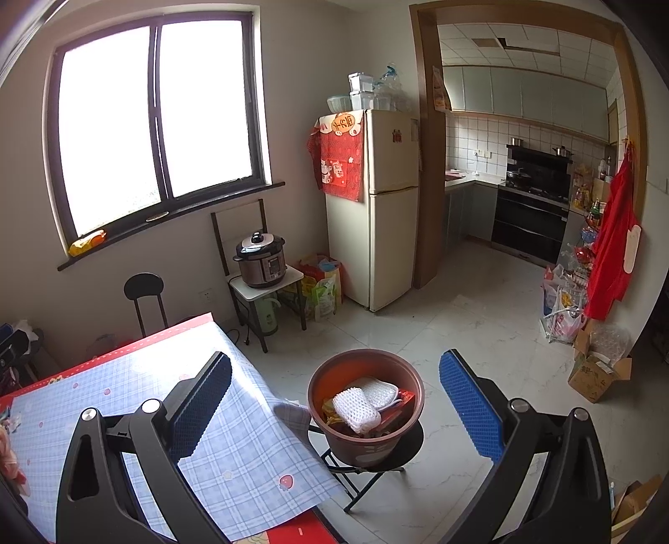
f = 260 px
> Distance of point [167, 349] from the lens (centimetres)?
60.3 centimetres
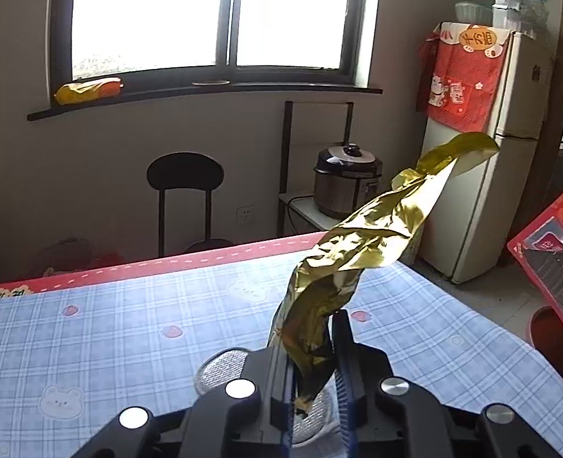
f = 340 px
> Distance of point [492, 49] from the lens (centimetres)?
117.8 centimetres
